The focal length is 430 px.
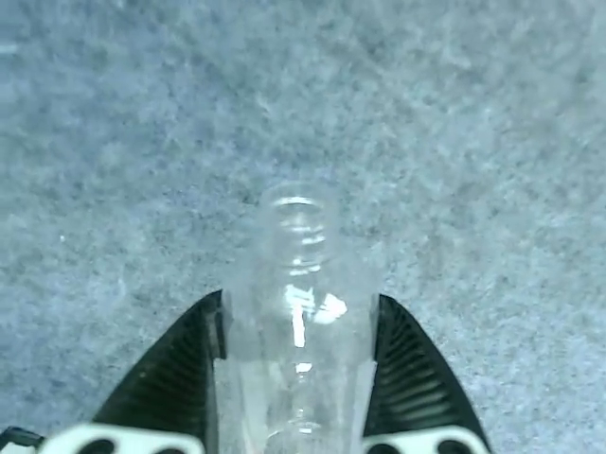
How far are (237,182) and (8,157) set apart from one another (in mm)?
67

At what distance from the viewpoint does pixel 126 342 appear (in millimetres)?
149

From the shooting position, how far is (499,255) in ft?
0.48

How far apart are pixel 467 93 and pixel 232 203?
0.08 metres

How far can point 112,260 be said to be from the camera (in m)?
0.14

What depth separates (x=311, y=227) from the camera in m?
0.13

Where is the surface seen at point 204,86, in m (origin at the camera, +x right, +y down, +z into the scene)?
(-0.032, -0.041, 0.123)

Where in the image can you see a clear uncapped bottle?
(299, 246)

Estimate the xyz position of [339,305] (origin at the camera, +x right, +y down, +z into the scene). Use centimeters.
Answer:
(0.8, 2.5, 13.5)

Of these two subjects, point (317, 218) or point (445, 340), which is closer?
point (317, 218)

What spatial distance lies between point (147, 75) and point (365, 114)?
0.209ft

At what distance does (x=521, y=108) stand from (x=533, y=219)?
0.123 feet

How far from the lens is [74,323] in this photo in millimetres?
146

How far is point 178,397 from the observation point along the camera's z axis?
0.09 metres

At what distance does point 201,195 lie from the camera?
13.4 centimetres

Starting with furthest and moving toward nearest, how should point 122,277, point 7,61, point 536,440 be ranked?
point 536,440 > point 122,277 > point 7,61

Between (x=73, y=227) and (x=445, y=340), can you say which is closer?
(x=73, y=227)

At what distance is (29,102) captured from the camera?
12.3cm
